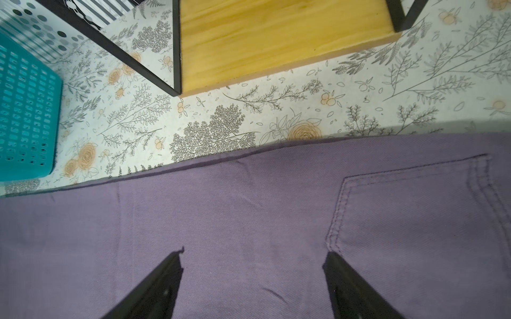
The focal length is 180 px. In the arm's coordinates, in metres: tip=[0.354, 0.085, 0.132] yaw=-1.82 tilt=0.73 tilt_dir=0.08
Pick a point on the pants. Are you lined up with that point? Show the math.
Pants: pixel (249, 215)
Where the gripper would land if lowered straight down: (283, 230)
Error right in the image ≈ -0.041 m
Error up in the image ≈ 0.013 m
Image right, in the arm's axes = (cos(yaw), sin(yaw)) = (cos(-1.82), sin(-1.82)) = (-0.247, -0.969)
Image up, in the arm's axes = (-sin(yaw), cos(yaw)) = (0.969, -0.247)
Move = error right × image right + error up × image up = -0.041 × (-0.247, -0.969) + 0.013 × (0.969, -0.247) = (0.023, 0.037) m
Target = tip + move = (0.354, 0.085) + (0.023, 0.037) = (0.377, 0.122) m
Length of the move = √(0.023² + 0.037²) = 0.044 m
Lined up (within 0.02 m)? 0.044 ≥ 0.02, so no
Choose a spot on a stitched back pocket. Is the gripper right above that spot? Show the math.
Stitched back pocket: pixel (409, 210)
Where the gripper would land if lowered straight down: (283, 230)
Error right in the image ≈ 0.123 m
Error up in the image ≈ 0.022 m
Image right, in the arm's axes = (cos(yaw), sin(yaw)) = (cos(-1.82), sin(-1.82)) = (-0.247, -0.969)
Image up, in the arm's axes = (-sin(yaw), cos(yaw)) = (0.969, -0.247)
Move = error right × image right + error up × image up = 0.123 × (-0.247, -0.969) + 0.022 × (0.969, -0.247) = (-0.009, -0.125) m
Target = tip + move = (0.354, 0.085) + (-0.009, -0.125) = (0.345, -0.040) m
Length of the move = √((-0.009)² + (-0.125)²) = 0.125 m
Lined up (within 0.02 m)? 0.125 ≥ 0.02, so no
